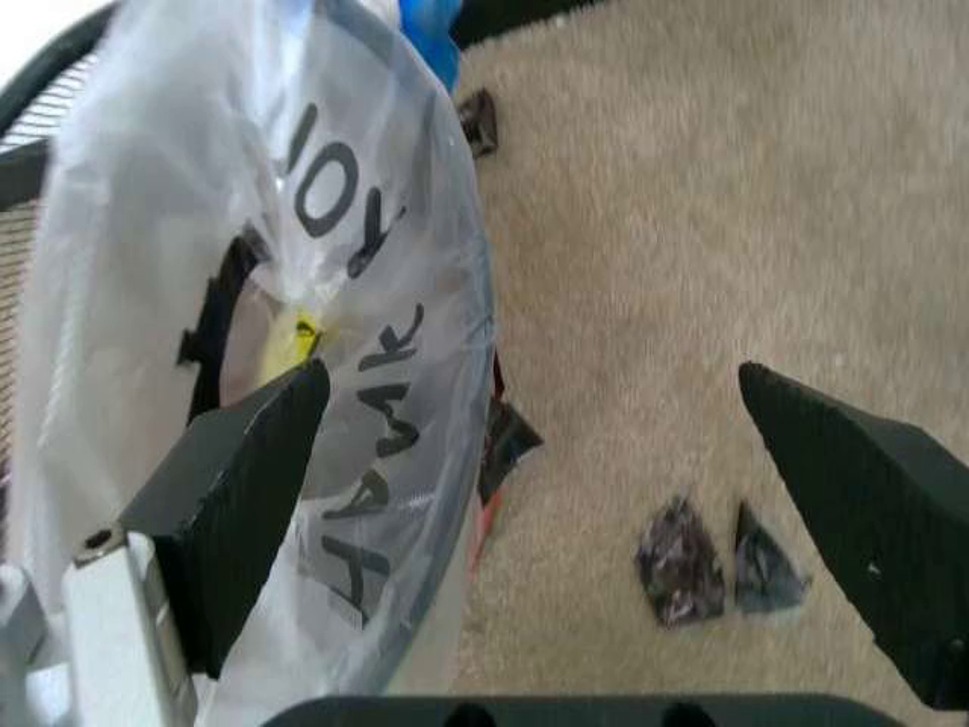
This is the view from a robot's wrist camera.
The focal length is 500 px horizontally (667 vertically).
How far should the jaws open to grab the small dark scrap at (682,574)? 2.2 in
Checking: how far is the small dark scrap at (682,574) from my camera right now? 14.1 in
